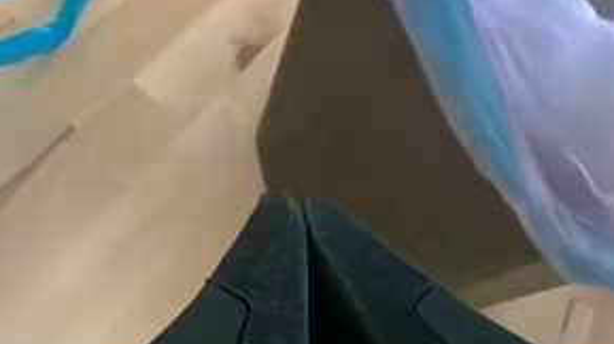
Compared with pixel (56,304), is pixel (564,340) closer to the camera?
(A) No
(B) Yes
A
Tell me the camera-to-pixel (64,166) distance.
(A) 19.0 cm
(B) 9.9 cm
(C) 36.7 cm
C
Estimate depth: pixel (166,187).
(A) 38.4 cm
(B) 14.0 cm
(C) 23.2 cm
A
